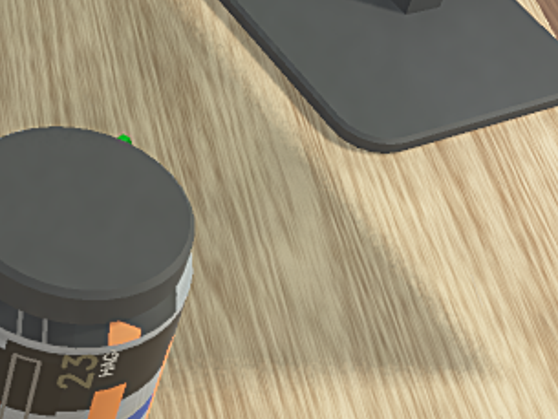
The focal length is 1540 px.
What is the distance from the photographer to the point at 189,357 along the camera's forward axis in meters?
0.633

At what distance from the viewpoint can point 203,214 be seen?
69.5cm

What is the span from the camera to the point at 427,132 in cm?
76.5

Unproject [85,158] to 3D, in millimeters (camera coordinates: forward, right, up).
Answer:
(490, -62, 16)

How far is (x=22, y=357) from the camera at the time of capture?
46.4cm

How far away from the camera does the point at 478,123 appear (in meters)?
0.786

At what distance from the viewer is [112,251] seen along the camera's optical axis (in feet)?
1.523

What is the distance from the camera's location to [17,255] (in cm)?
45.3

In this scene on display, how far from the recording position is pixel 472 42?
830mm

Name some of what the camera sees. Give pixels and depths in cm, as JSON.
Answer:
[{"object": "jar", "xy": [42, 339], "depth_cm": 45.8}]
